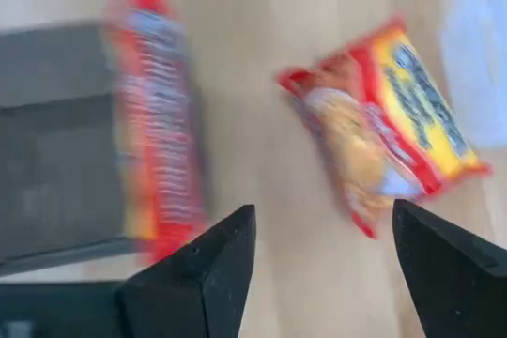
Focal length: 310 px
Q1. What's the move from fingertips to the packet @ column 374, row 111, per gripper axis? Tell me briefly.
A1. 4.9cm to the right, 1.7cm up and 13.0cm forward, gripper frame.

